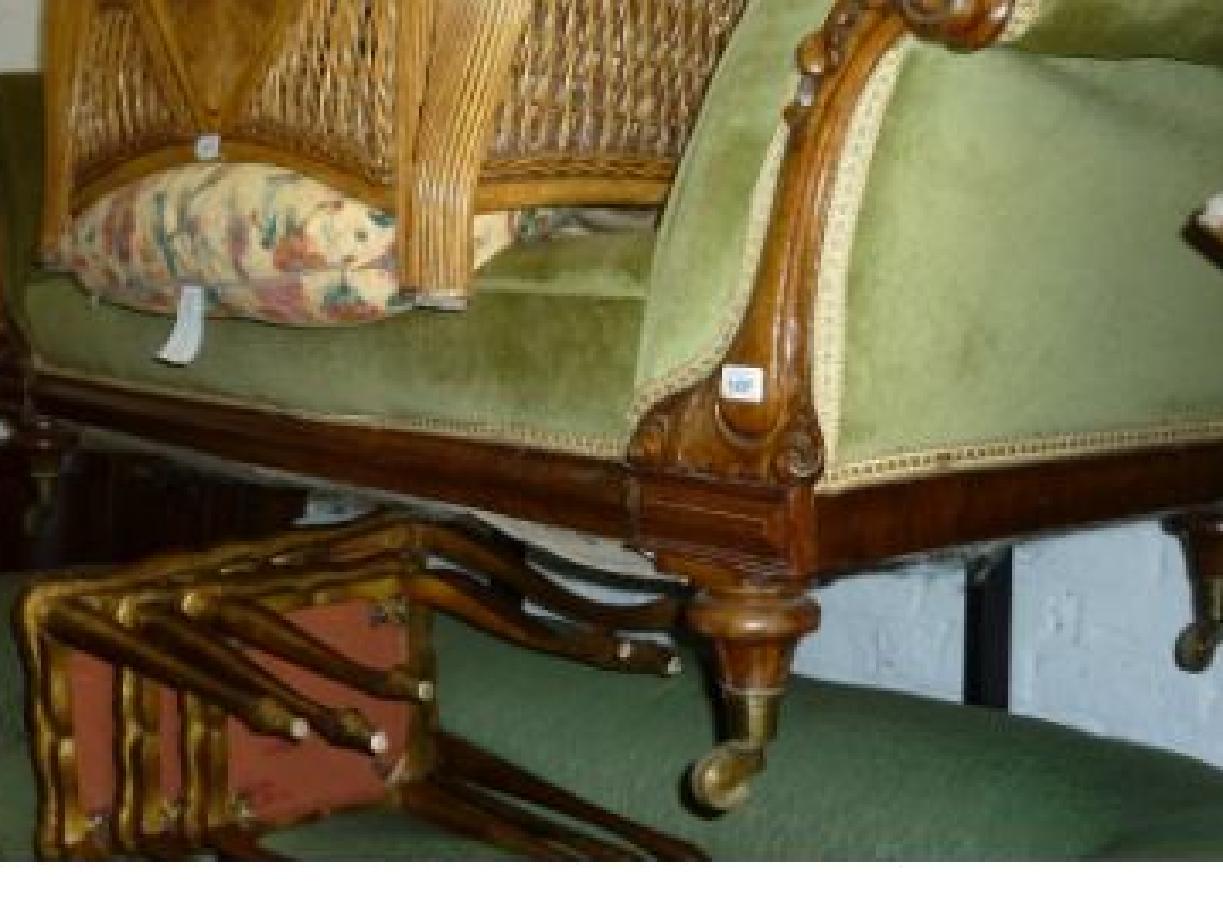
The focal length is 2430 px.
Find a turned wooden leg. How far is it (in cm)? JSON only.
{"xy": [747, 675], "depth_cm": 195.0}
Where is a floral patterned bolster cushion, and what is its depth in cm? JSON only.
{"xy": [253, 246], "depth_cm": 227.8}
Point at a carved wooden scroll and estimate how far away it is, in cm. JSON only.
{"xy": [798, 212], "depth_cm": 187.3}
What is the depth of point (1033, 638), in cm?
296.0
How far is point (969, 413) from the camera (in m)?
1.977
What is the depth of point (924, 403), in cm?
194.1
